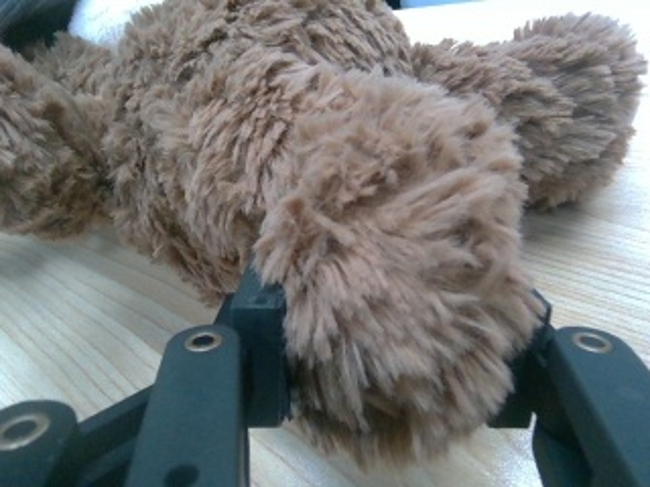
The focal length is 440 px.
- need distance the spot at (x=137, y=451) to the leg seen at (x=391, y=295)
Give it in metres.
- 0.041 m
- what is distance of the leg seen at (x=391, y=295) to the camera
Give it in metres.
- 0.070 m
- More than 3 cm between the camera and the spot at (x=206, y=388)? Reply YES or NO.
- YES
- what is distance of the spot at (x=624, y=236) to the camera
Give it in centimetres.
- 16.7 cm
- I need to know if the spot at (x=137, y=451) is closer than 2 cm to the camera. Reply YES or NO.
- NO
